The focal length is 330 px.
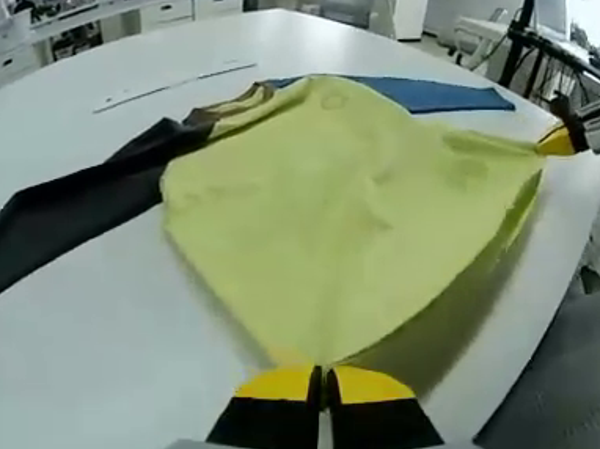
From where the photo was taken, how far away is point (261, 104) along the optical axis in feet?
1.309

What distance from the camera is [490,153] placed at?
1.050 feet

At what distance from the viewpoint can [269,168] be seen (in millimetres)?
308

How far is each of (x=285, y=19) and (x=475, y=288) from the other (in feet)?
3.254

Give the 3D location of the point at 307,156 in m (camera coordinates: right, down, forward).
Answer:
(0.007, -0.066, 0.318)

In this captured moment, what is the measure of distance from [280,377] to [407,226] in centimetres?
17.6

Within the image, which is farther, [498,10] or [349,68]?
[498,10]

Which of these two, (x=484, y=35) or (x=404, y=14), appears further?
(x=404, y=14)

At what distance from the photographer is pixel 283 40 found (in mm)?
693

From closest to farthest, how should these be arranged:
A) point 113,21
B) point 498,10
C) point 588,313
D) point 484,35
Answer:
point 588,313 < point 484,35 < point 498,10 < point 113,21

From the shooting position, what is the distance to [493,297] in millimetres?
214

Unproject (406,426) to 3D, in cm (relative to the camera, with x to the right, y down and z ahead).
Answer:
(2.6, 5.2, 7.1)

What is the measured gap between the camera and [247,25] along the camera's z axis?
0.825m

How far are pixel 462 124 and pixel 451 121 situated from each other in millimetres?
17

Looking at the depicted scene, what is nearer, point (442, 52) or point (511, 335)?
point (511, 335)

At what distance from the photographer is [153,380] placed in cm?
16.8

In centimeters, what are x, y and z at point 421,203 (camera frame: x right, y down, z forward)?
(10.3, -1.8, 26.8)

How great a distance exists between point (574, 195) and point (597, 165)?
0.185 metres

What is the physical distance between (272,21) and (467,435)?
1065 millimetres

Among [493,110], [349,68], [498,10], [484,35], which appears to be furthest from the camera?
[498,10]

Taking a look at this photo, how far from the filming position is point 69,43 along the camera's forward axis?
319.5cm

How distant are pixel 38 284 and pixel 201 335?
15.5cm

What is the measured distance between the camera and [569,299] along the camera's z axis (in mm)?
216
